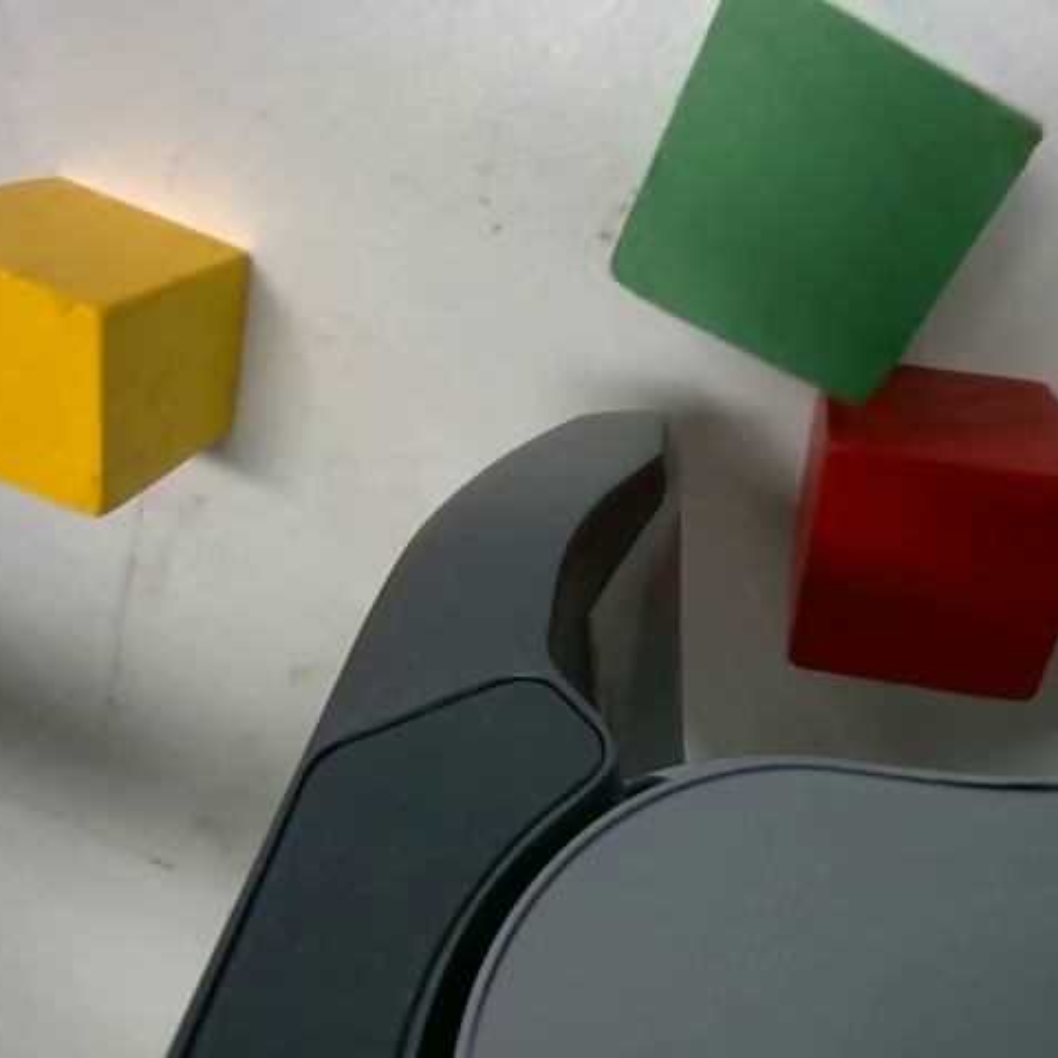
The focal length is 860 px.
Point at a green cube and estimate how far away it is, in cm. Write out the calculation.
Pixel: (827, 177)
Endpoints: (672, 117), (956, 267)
Span in the image = sqrt((956 - 672)**2 + (267 - 117)**2) = 321 px
Physical span ~ 3.9 cm
Distance from the camera = focal length * physical span / span in the image = 860 * 3.9 / 321 = 10.4 cm
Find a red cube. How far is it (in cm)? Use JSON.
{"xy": [955, 494], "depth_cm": 11.0}
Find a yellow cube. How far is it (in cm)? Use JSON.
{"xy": [93, 309], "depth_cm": 12.9}
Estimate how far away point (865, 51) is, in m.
0.094
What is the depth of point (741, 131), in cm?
10.0
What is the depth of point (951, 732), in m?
0.189
